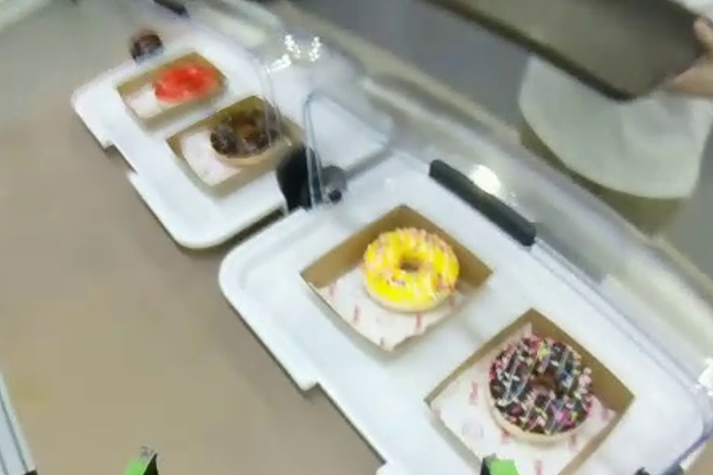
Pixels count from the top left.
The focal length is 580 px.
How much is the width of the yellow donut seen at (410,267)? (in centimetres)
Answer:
9.1 cm
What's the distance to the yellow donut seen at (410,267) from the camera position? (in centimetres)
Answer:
56.1 cm
